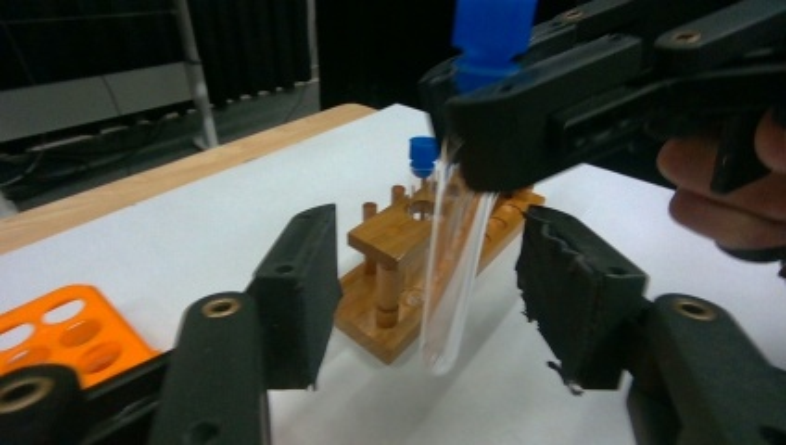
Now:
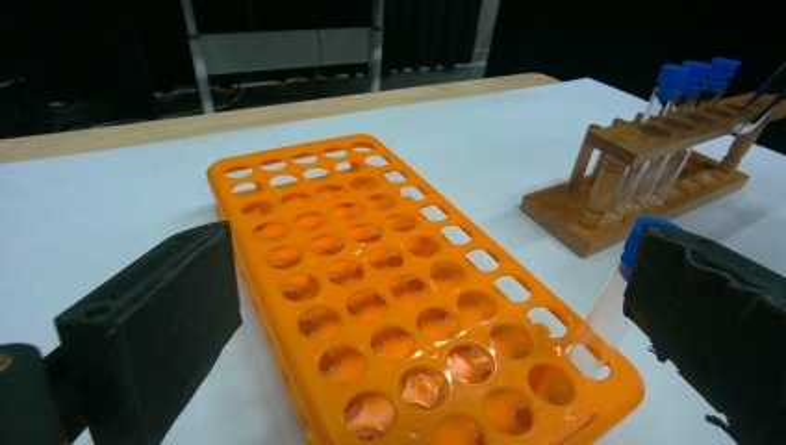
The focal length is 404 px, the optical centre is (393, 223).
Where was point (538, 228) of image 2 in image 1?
[337, 335]
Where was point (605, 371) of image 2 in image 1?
out of view
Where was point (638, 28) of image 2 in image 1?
[444, 36]
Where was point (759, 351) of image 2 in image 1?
on the gripper
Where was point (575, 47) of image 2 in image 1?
[395, 58]
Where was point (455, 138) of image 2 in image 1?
[244, 221]
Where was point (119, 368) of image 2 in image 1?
on the gripper
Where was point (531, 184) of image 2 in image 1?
hidden
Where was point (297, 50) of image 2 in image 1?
[99, 100]
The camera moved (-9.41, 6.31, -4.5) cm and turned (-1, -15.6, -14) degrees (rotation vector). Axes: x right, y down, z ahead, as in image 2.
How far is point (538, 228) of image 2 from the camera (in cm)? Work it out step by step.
In image 1: (337, 335)
Lens distortion: small
With the camera's turn undone = (337, 335) rotated by (1, 15.6, 14) degrees = (422, 323)
Parallax in x = 422 - 538 = -116 px
Pixels from centre = 422 - 393 = 29 px
Depth = (focal length * move right - pixels from centre * move ahead) / parallax = (404 * (-9.41) - 29 * (-4.5)) / (-116) = (-3801.64 - (-130.5)) / (-116) = -3671.14 / (-116) = 31.6 cm
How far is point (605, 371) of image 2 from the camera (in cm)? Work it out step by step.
In image 1: out of view, so can't triangulate
Estimated depth: about 16.4 cm
